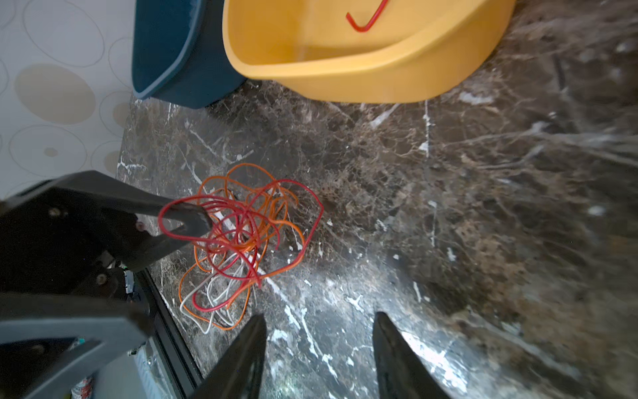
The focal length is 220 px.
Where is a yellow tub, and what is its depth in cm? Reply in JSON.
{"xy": [293, 42], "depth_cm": 18.1}
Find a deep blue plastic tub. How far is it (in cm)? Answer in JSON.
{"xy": [184, 72], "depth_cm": 19.6}
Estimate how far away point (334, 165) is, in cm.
16.7
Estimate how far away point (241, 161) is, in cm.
23.4
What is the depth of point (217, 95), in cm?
24.2
